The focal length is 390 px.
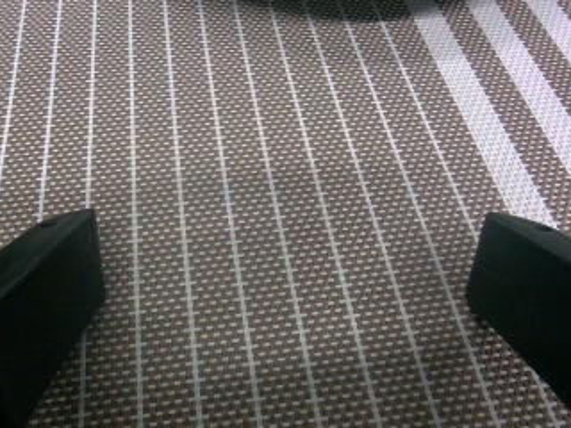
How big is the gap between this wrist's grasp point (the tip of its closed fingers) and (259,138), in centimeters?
3.1

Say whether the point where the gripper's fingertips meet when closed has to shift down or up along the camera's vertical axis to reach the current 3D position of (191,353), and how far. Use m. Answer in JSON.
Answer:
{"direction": "down", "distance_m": 0.025}

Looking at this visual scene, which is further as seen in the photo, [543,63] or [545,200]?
[543,63]

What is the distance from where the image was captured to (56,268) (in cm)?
6.7

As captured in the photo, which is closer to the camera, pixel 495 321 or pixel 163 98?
pixel 495 321

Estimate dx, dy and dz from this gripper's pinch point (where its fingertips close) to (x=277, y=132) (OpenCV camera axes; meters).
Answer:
(-0.002, -0.032, 0.003)

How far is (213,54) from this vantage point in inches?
5.10

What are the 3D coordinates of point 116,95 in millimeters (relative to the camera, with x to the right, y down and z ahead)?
(-54, -38, 119)

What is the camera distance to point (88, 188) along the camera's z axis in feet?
0.34

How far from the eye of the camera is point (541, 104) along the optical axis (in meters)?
0.13

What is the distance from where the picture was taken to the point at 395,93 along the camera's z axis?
128mm

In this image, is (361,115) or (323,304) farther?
(361,115)

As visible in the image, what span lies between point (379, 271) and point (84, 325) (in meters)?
0.07

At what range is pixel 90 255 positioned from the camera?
0.08 meters

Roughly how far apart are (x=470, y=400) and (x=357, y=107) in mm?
84

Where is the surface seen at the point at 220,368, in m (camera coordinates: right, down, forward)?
(-0.015, 0.035, 0.087)

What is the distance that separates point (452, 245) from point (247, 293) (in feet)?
0.18

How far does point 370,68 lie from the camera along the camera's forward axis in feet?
0.43

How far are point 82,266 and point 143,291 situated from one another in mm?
21

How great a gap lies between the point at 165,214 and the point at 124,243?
0.51 inches

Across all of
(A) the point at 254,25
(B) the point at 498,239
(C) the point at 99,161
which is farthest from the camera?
(A) the point at 254,25

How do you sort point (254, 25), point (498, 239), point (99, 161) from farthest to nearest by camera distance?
1. point (254, 25)
2. point (99, 161)
3. point (498, 239)

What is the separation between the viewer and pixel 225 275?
97mm

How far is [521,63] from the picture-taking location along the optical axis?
0.14 meters

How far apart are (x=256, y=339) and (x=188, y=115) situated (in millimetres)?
70

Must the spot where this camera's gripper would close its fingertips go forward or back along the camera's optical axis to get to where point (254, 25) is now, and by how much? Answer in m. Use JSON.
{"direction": "forward", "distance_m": 0.023}

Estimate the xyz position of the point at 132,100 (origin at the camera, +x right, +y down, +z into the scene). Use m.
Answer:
(-0.048, -0.036, 0.118)
